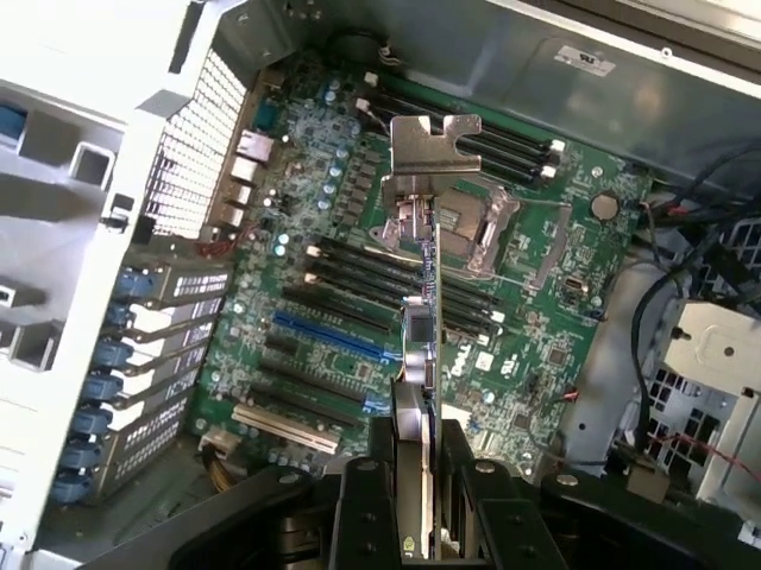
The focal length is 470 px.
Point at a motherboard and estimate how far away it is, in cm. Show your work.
Pixel: (304, 355)
Endpoints: (238, 240), (584, 361)
Apparent size = √((584 − 238)² + (361 − 240)²) = 367 px
Actual size ≈ 28.8 cm
Distance from the camera = focal length × actual size / apparent size = 470 × 28.8 / 367 = 36.9 cm
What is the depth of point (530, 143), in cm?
35.2
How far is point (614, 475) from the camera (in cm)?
31.4
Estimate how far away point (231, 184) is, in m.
0.346
